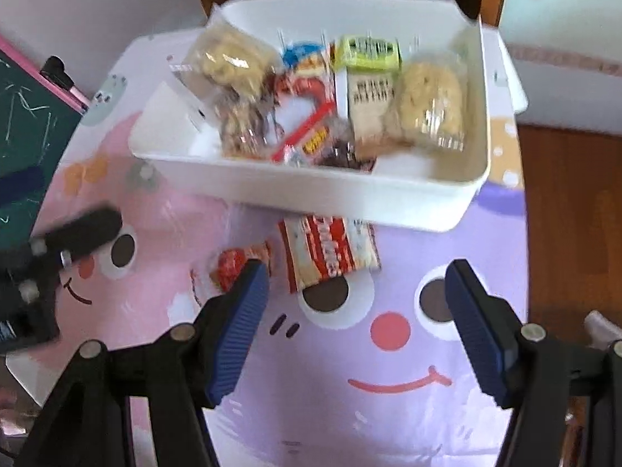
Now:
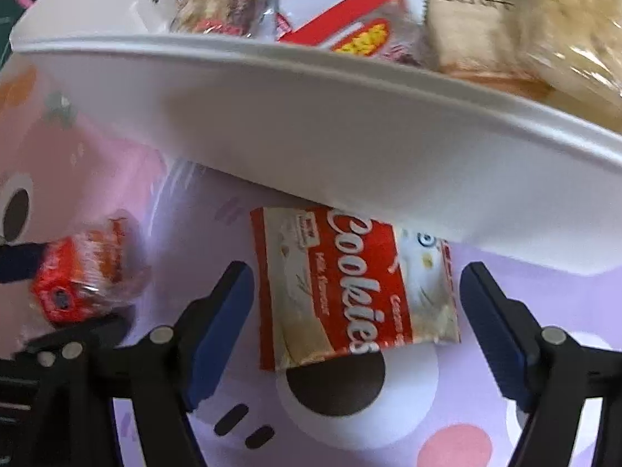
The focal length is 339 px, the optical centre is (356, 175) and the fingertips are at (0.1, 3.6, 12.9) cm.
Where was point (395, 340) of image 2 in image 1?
[347, 267]
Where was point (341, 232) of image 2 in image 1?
[319, 224]
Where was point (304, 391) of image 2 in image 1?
[311, 301]
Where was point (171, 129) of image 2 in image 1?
[236, 190]
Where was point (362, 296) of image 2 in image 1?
[330, 250]
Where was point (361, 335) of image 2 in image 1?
[332, 267]
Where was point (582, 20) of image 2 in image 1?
[421, 104]
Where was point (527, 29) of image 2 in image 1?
[396, 113]
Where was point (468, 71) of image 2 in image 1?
[367, 143]
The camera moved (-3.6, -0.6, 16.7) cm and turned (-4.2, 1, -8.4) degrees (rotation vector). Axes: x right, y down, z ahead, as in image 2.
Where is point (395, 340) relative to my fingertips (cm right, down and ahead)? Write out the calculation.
Match in image 1: (347, 267)
Lens distortion: too large to triangulate
Estimated depth: about 11.5 cm
Right of the camera: about 1.4 cm
Down from the camera: about 6.2 cm
Offset = (right, down, depth) - fingertips = (1.4, 6.2, 11.5) - (0.1, 3.6, 12.9) = (1.3, 2.6, -1.4) cm
Would the fingertips close on that exact spot? no
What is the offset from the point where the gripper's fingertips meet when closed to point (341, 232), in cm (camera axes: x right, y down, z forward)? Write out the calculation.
Match in image 1: (319, 224)
Lens distortion: small
Corrected for the turn = (319, 224) rotated by (4.2, -1, 8.4) degrees = (308, 193)
Parallax in y = 193 - 232 = -39 px
Pixels from centre = 193 - 175 = 18 px
Depth = (focal length * move down - pixels from centre * move ahead) / parallax = (339 * (-0.6) - 18 * 16.7) / (-39) = (-203.4 - 300.6) / (-39) = -504 / (-39) = 12.9 cm
Right of the camera = (x - centre x) * depth / focal length = (341 - 356) * 12.9 / 339 = -0.6 cm
Down from the camera = (y - centre y) * depth / focal length = (232 - 175) * 12.9 / 339 = 2.2 cm
Offset = (right, down, depth) - fingertips = (-0.6, 2.2, 12.9) - (0.1, 3.6, 12.9) = (-0.7, -1.4, 0.0) cm
Would the fingertips close on that exact spot? maybe
